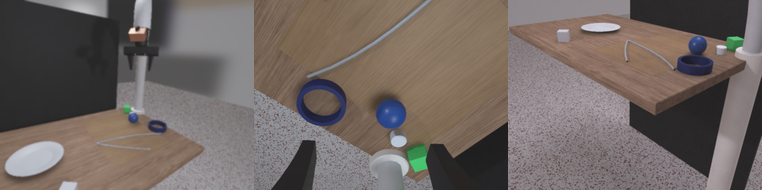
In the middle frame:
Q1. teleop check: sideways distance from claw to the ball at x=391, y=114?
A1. right: 5.6 cm

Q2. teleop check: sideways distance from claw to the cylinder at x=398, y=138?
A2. right: 8.2 cm

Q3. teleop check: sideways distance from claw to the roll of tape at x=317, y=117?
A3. left: 8.3 cm

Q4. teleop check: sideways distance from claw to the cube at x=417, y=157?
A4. right: 12.5 cm

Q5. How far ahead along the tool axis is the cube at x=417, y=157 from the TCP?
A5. 26.7 cm

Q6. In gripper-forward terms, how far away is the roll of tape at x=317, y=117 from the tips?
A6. 29.9 cm

